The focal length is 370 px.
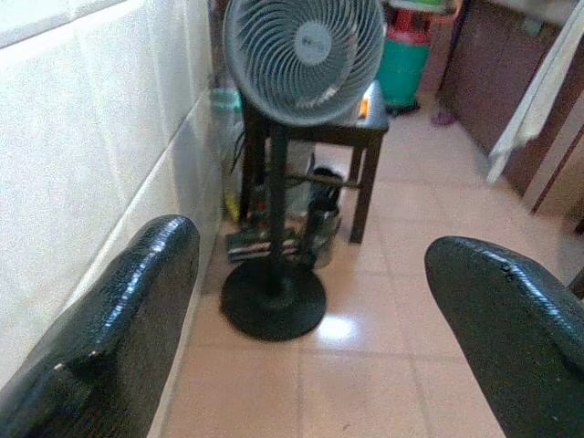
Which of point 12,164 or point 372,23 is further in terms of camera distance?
point 372,23

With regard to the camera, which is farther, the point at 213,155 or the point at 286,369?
the point at 213,155

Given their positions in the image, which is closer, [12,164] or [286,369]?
[12,164]

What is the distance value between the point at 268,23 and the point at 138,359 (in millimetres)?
545

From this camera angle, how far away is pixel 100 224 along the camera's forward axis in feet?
1.394

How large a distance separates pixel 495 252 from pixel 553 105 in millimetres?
1564

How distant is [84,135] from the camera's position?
0.382 metres

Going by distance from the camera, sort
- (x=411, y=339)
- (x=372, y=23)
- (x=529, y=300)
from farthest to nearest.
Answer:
(x=411, y=339) → (x=372, y=23) → (x=529, y=300)

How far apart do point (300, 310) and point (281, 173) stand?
368 millimetres

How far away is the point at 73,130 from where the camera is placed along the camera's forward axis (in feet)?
1.188

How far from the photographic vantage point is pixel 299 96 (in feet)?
1.912

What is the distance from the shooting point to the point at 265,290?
0.977 m

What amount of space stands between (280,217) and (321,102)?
31.8 centimetres

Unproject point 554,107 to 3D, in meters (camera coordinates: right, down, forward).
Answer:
(0.914, -0.389, 1.318)

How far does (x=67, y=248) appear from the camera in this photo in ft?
1.204

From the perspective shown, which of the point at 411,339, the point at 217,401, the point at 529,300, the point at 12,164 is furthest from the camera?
the point at 411,339

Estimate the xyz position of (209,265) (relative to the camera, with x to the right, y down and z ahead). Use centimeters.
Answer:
(-24.8, 13.7, 106.3)

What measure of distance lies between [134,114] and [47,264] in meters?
0.236

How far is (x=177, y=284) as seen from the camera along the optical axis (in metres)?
0.084

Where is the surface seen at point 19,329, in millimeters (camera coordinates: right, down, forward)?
(-231, 94, 309)

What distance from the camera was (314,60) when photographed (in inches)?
22.03

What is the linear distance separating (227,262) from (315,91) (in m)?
0.635

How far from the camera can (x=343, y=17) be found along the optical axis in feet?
1.814
